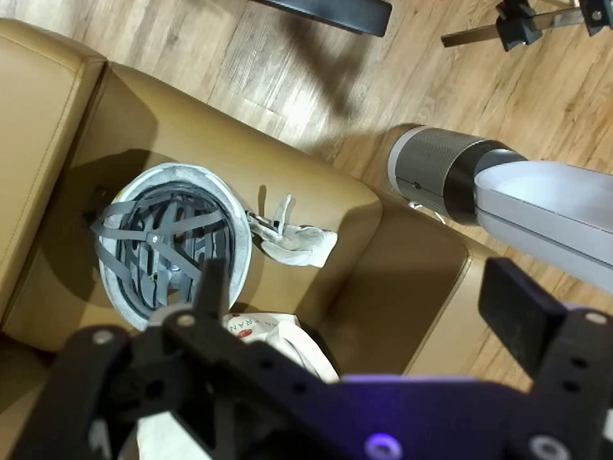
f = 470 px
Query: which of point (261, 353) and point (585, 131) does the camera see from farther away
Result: point (585, 131)
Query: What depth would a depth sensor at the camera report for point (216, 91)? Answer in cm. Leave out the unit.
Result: 120.5
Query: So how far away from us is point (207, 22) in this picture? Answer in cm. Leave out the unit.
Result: 114.1
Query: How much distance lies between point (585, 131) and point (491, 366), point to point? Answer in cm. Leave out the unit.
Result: 83.0
